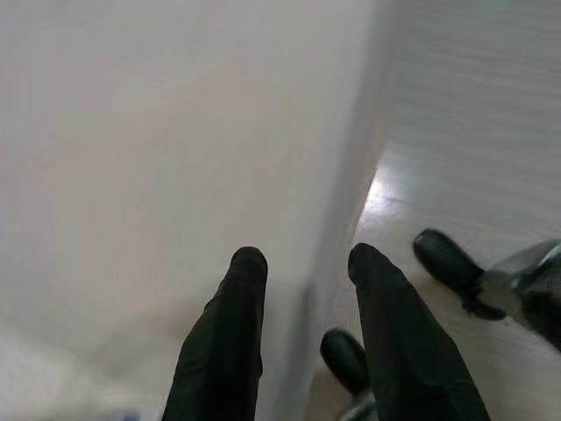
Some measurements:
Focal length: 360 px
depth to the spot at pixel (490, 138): 766 millimetres
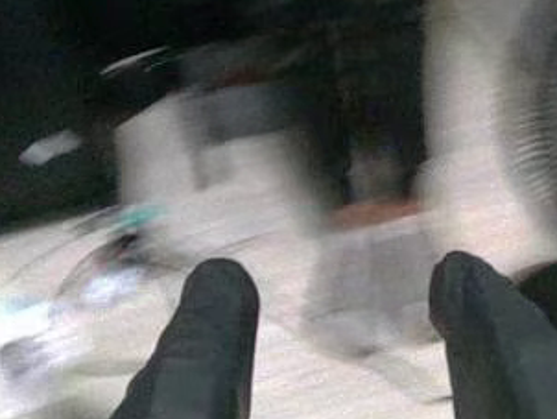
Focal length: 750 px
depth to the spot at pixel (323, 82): 1036 millimetres
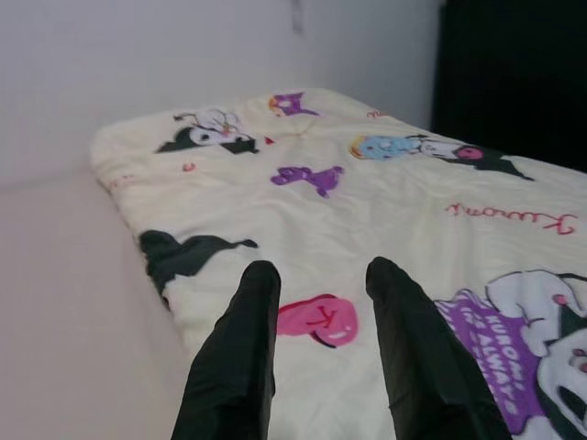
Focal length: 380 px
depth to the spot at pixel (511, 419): 236 millimetres
